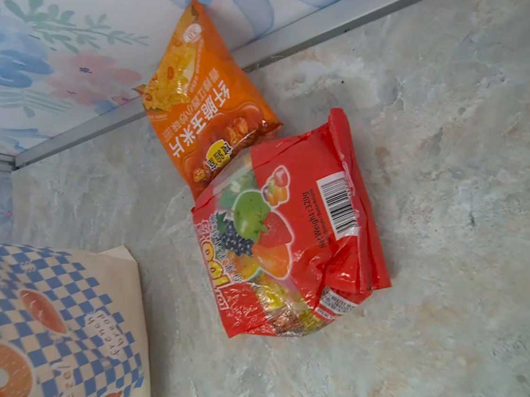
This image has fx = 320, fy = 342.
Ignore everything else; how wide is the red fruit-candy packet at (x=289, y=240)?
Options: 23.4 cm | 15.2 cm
15.2 cm
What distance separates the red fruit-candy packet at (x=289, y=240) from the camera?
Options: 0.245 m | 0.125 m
0.245 m
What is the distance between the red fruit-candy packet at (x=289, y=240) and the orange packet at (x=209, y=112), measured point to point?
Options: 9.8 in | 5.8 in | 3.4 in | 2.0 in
5.8 in
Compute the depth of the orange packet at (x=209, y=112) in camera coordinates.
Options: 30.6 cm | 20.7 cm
30.6 cm
